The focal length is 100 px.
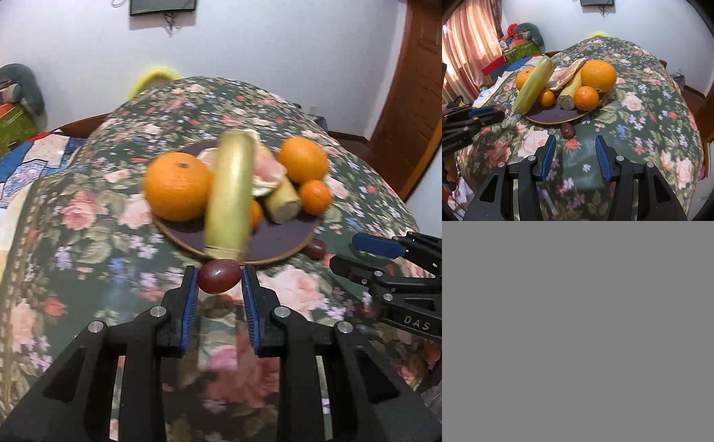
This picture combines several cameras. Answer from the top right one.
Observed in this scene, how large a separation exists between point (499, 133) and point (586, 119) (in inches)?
6.68

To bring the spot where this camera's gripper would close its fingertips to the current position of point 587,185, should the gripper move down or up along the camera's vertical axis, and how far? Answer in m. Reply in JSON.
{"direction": "down", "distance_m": 0.047}

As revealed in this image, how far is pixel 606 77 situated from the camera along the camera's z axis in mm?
148

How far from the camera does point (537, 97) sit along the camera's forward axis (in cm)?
18.3

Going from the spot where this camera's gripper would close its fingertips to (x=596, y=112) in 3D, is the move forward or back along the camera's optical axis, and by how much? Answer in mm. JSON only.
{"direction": "forward", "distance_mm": 39}

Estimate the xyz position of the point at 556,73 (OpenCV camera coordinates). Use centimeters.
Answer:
(-4.4, -9.2, 23.4)

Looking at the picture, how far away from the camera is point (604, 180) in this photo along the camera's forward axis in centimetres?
10.0

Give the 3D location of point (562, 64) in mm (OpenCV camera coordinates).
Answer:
(-50, -195, 390)

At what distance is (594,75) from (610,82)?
0.090 feet

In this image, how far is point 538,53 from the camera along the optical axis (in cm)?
148.5

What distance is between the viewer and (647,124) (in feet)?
0.465

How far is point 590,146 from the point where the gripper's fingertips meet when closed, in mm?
22

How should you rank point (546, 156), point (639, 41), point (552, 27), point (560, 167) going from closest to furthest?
1. point (546, 156)
2. point (560, 167)
3. point (639, 41)
4. point (552, 27)

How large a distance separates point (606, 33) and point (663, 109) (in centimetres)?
133.0

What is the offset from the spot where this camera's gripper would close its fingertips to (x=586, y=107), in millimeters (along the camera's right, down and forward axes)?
(16, -44, 17)

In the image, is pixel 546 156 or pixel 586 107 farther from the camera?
pixel 586 107

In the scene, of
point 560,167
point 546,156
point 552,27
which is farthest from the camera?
point 552,27

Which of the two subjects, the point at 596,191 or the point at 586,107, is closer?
the point at 596,191

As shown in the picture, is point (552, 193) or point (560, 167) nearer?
point (552, 193)

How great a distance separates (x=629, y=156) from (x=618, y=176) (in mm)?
68

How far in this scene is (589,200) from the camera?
8.6 cm

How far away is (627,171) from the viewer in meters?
0.059

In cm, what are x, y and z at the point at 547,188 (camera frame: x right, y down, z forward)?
(-3.2, 9.0, 9.9)

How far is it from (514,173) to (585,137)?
102 mm

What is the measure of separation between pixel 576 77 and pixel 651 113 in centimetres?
15.7

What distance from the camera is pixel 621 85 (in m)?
0.202

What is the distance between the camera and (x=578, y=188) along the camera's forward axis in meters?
0.098
